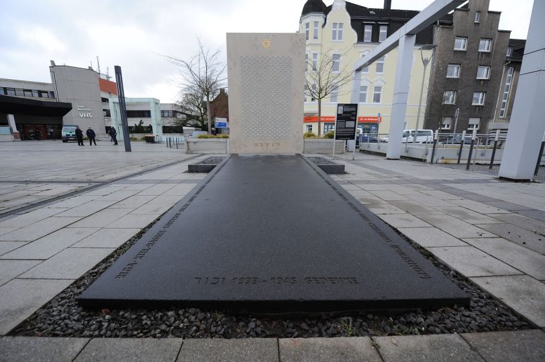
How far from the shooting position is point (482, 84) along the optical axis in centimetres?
2731

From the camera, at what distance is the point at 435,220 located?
11.0 ft

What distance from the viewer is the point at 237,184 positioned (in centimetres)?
466

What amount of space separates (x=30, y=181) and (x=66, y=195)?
99.6 inches

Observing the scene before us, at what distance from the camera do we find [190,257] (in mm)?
2051

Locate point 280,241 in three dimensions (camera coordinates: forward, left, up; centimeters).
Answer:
(233, -8, -60)

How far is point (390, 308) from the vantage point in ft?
5.14

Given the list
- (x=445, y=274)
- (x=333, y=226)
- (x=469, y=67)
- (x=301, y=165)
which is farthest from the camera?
(x=469, y=67)

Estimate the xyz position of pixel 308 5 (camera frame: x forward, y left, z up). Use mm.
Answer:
(26688, -4044, 19840)

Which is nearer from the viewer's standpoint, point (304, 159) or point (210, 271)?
point (210, 271)

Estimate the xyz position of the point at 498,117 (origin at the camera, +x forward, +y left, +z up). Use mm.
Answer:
(28906, -27548, 7736)

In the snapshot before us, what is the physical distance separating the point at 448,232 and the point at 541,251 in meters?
0.77

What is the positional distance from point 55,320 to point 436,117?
33665mm

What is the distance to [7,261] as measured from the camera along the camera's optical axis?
2148 mm

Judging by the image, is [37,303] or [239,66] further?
[239,66]

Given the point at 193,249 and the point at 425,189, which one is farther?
the point at 425,189

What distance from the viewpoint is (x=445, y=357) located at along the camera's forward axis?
1.22 meters

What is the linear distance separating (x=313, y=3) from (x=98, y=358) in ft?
108

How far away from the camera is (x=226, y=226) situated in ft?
8.87

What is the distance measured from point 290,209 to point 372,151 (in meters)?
13.6

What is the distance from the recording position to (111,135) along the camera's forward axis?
75.0 feet

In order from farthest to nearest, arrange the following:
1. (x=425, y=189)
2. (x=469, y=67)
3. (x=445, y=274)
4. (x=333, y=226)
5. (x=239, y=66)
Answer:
(x=469, y=67) > (x=239, y=66) > (x=425, y=189) > (x=333, y=226) > (x=445, y=274)

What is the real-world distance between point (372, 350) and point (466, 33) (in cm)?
3684
